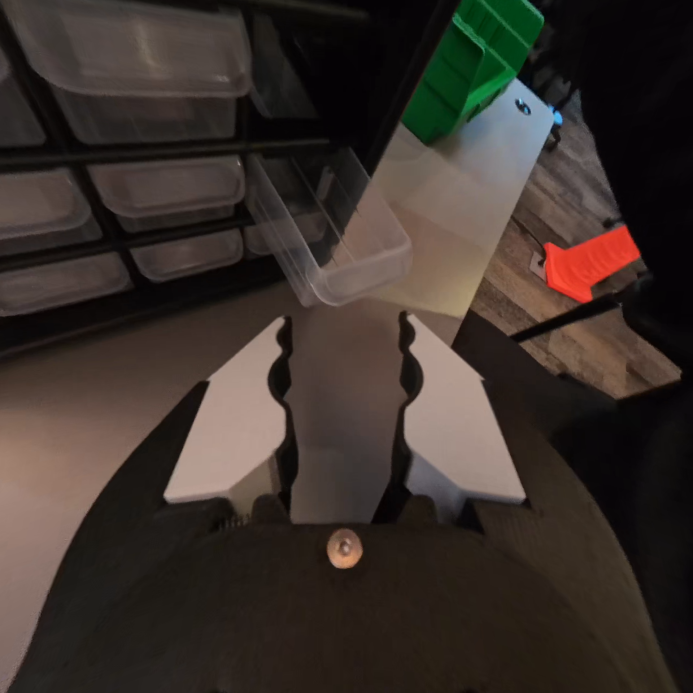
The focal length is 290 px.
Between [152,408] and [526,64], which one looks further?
[526,64]

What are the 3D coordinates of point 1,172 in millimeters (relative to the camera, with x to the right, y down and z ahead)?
(-109, -55, 92)

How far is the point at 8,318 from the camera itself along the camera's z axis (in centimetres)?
15.0

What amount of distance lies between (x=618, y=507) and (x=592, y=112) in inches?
10.90

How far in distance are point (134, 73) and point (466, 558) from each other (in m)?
0.14

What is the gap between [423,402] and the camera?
0.273 ft

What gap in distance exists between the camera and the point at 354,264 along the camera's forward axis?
0.412 feet

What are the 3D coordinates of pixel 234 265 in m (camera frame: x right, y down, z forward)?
(-0.078, -0.057, 0.203)

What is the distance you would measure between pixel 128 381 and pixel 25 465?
5.8cm

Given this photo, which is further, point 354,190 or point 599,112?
point 599,112

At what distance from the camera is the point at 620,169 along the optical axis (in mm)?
204

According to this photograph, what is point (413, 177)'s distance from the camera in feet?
1.11

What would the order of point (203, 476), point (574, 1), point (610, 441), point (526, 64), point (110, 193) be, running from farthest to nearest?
point (526, 64)
point (610, 441)
point (574, 1)
point (110, 193)
point (203, 476)

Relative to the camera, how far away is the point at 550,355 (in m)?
1.36

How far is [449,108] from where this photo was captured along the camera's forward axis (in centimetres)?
32.3

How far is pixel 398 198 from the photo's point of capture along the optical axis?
0.32 meters

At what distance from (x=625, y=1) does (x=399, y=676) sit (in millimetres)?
290

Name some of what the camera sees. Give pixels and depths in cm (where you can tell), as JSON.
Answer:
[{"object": "green block", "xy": [472, 64], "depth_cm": 28.5}, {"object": "black cabinet", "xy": [285, 112]}]
